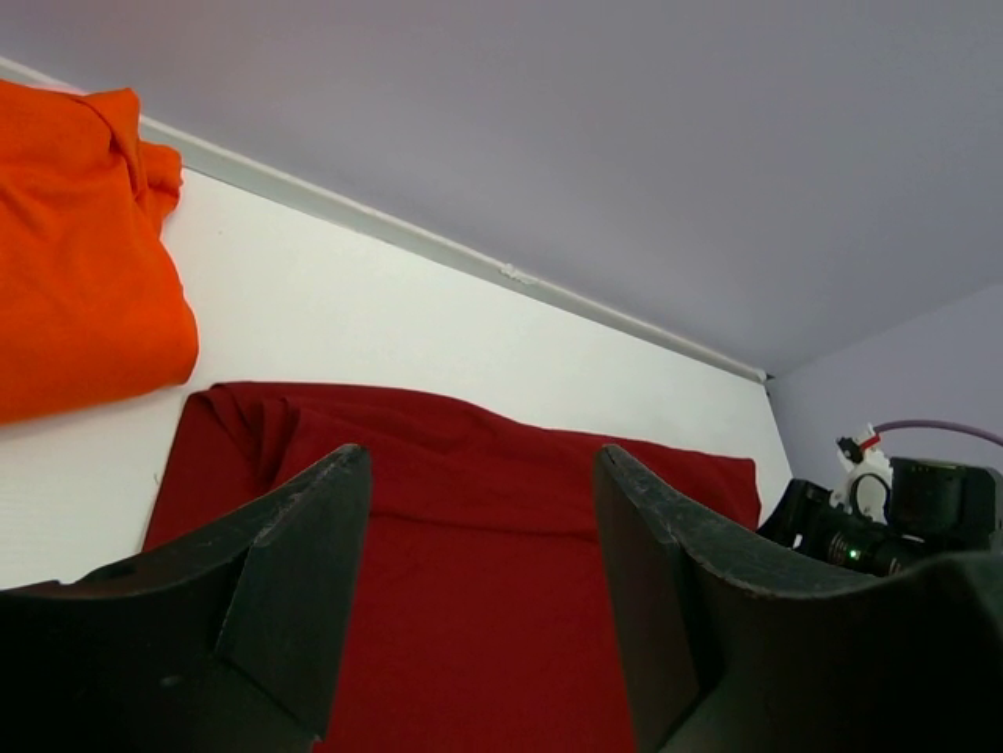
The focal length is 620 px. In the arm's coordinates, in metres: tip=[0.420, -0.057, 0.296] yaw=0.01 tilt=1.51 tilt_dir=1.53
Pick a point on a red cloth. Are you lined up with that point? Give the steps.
Red cloth: pixel (481, 642)
Where the gripper would land, going straight down: (187, 644)
Error right in the picture ≈ 0.196 m
Error up in the picture ≈ 0.026 m
Picture right, in the arm's axes = (cos(yaw), sin(yaw)) = (cos(0.01), sin(0.01)) = (1.000, 0.010)
Picture up, in the arm's axes = (-sin(yaw), cos(yaw)) = (-0.010, 1.000)
Move = error right · picture right + error up · picture up = 0.196 · (1.000, 0.010) + 0.026 · (-0.010, 1.000) = (0.196, 0.028) m
New position = tip + move = (0.420, -0.057) + (0.196, 0.028) = (0.616, -0.029) m
Distance to move = √(0.196² + 0.028²) = 0.198 m
Lined up (within 0.02 m)? 0.198 ≥ 0.02, so no
